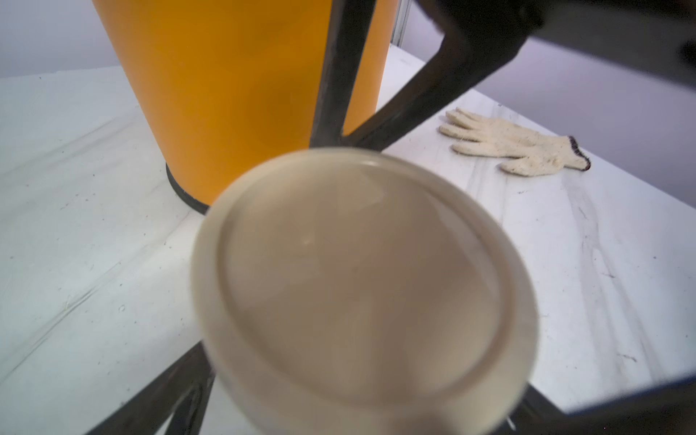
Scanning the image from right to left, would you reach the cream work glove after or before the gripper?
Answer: Before.
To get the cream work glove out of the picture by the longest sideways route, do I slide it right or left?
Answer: Left.
